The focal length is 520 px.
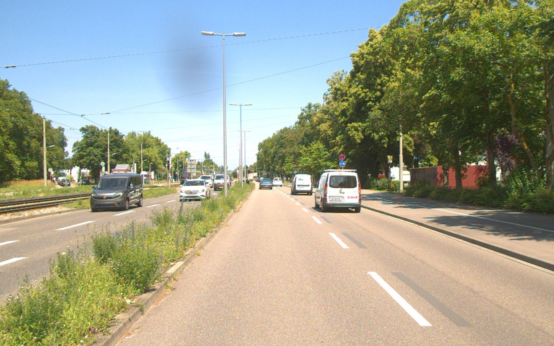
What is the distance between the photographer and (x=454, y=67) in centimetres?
2242

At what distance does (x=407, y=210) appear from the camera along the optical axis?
21869mm

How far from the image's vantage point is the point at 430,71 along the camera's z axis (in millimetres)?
30622

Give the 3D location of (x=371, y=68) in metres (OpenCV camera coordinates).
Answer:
(9.83, -10.40, 53.61)

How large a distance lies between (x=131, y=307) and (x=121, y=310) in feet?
0.78

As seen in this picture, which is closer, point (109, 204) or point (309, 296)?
point (309, 296)

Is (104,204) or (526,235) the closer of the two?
(526,235)

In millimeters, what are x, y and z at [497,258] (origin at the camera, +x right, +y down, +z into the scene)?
(4279, 1577, 9928)

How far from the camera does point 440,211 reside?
20977 millimetres

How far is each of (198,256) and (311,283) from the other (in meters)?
3.19

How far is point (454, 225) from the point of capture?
15.2 metres

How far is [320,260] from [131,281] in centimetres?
399

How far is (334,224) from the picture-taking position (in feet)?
54.6

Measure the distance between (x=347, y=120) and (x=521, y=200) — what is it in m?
38.9

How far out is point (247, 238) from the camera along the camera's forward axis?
1302cm

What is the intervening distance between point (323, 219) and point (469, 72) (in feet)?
29.5

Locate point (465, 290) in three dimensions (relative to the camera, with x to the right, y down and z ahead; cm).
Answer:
(266, 157, 722)

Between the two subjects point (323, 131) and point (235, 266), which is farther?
point (323, 131)

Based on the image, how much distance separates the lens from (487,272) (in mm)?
8428

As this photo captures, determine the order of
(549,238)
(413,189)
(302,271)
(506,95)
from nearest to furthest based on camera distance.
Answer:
(302,271)
(549,238)
(506,95)
(413,189)

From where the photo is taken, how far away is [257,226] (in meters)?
16.0

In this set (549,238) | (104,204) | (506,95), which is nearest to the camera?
(549,238)

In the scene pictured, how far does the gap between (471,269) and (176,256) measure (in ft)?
16.5
